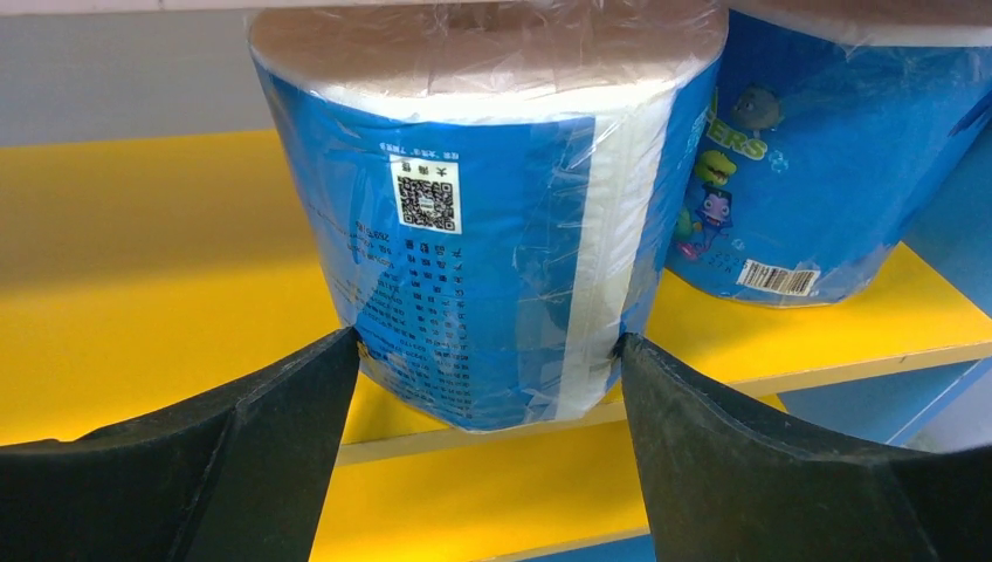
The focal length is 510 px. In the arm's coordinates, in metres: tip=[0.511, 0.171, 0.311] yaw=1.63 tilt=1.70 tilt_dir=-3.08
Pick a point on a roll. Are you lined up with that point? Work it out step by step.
Roll: at (490, 123)
Spot straight below the gripper: (485, 342)
Offset right in the image ≈ 0.006 m
Offset up in the image ≈ -0.023 m (as if seen from straight overhead; perspective puts the point's pixel above the landing spot)
Image right, in the arm's axes = (cos(yaw), sin(yaw)) = (cos(1.63), sin(1.63)) = (-0.059, 0.998)
Image up, in the arm's axes = (-sin(yaw), cos(yaw)) = (-0.998, -0.059)
Move = offset right × image right + offset up × image up = 0.006 × (-0.059, 0.998) + (-0.023) × (-0.998, -0.059) = (0.023, 0.007) m
Goal = tip + move = (0.511, 0.171) + (0.023, 0.007) = (0.534, 0.178) m
Length of the move = √(0.023² + 0.007²) = 0.024 m
Lined up (within 0.02 m)? 0.024 ≥ 0.02, so no
